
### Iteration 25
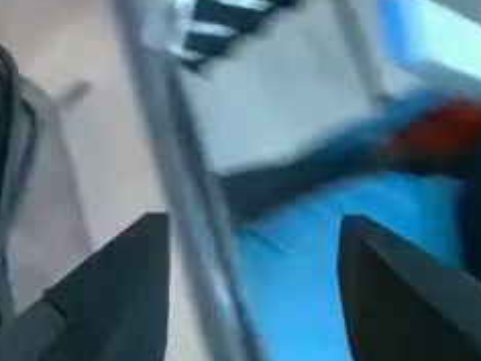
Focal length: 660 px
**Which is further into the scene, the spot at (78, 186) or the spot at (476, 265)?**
the spot at (476, 265)

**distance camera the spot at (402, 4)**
0.483 m

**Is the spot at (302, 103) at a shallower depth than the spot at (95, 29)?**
no


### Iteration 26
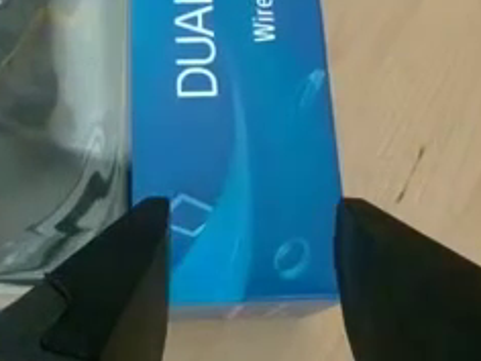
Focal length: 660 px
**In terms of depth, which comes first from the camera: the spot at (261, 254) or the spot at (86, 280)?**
the spot at (86, 280)


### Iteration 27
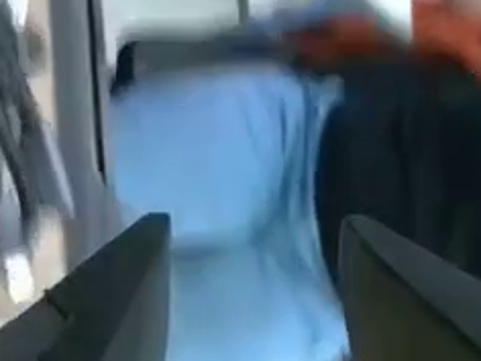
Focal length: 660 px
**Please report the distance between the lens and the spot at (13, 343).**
0.062 m

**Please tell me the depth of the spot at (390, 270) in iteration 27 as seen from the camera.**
0.082 m

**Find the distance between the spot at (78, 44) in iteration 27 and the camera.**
0.279 m

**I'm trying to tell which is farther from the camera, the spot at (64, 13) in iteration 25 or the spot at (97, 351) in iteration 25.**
the spot at (64, 13) in iteration 25

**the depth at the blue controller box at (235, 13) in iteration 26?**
0.162 m

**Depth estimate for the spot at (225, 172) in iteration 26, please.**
0.151 m

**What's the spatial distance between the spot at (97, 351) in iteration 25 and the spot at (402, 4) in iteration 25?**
0.464 m

